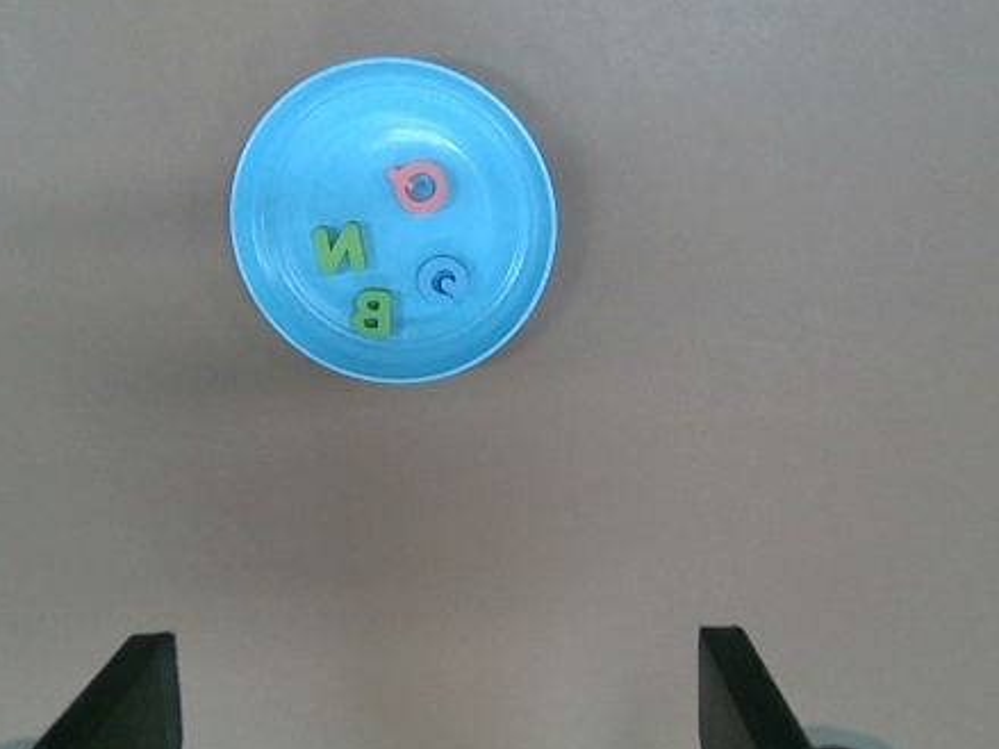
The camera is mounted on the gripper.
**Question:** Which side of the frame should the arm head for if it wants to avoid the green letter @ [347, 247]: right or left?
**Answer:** right

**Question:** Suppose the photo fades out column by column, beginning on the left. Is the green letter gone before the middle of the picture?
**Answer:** yes

